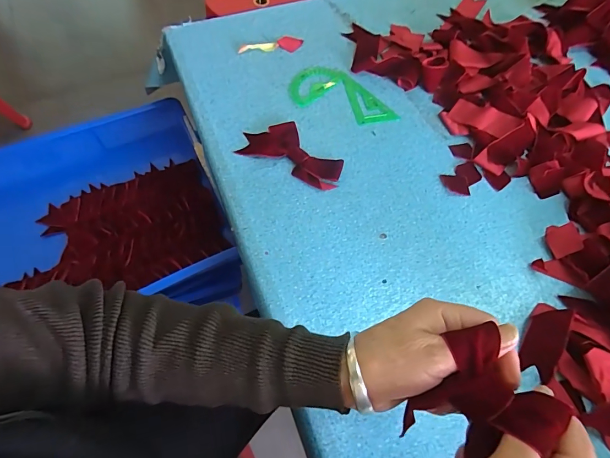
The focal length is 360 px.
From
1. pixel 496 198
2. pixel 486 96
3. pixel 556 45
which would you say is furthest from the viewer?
pixel 556 45

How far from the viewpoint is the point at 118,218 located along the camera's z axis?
67.0cm

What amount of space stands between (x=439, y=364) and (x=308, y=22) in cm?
59.0

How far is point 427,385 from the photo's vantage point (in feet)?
0.799

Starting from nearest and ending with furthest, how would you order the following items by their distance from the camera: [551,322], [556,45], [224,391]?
[224,391]
[551,322]
[556,45]

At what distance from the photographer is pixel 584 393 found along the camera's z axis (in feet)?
1.253

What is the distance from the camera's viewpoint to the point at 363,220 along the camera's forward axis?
46.6 cm

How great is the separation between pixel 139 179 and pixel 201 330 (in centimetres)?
52.8

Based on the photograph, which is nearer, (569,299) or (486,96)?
(569,299)

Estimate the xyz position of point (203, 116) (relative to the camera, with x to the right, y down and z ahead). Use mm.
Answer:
(-146, -163, 524)

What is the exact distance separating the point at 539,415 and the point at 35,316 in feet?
1.105

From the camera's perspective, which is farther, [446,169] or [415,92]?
[415,92]

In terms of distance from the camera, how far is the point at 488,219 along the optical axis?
477mm

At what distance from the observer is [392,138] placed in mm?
526

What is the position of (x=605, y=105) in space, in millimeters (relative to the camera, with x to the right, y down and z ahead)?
(469, -193, 566)

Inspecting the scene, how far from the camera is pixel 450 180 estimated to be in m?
0.497

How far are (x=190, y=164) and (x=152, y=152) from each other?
100 mm

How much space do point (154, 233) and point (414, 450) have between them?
535 millimetres

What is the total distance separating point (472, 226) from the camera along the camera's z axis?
47.0 cm

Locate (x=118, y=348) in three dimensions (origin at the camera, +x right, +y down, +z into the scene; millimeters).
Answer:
(-142, 91, 276)

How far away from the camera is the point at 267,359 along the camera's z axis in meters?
0.267

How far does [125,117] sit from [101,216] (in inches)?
7.89

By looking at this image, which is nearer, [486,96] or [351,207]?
[351,207]
